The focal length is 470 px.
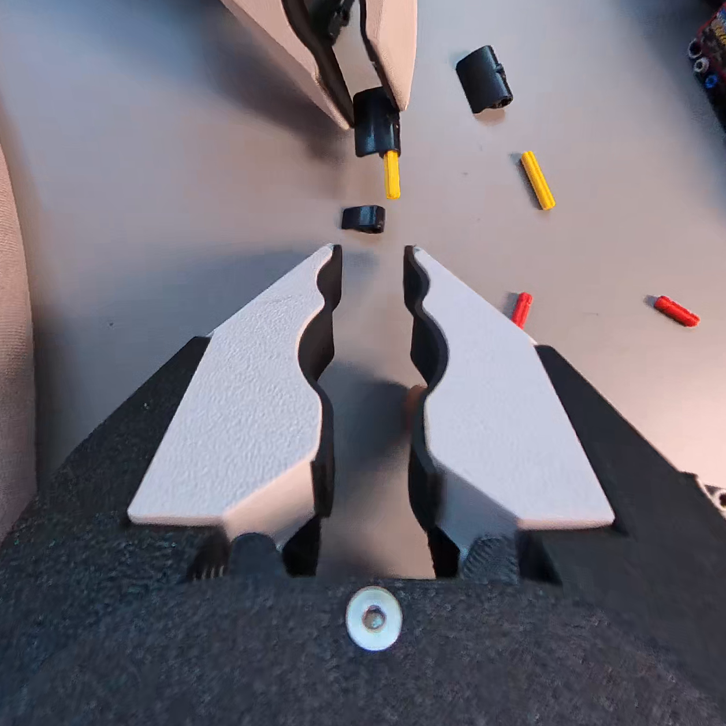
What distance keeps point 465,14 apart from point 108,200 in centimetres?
15.9

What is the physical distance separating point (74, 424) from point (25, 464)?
21mm

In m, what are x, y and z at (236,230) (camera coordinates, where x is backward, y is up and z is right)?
(-0.159, 0.049, -0.044)

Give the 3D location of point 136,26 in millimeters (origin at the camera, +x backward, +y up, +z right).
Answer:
(-163, 131, -88)

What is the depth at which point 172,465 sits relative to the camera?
0.074 m

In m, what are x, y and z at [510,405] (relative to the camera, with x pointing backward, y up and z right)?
(-0.082, -0.006, 0.026)

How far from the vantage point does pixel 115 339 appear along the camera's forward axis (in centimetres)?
15.3

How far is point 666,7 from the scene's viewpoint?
0.179m

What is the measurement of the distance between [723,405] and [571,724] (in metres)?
0.159

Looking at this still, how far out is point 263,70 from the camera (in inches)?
6.50

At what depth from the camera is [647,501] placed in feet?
0.224

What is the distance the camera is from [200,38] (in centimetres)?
16.5

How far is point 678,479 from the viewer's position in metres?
0.070

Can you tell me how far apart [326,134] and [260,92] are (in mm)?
31

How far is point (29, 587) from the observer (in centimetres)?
6.2

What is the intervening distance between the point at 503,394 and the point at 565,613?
0.119 feet

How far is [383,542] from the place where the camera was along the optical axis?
0.502ft
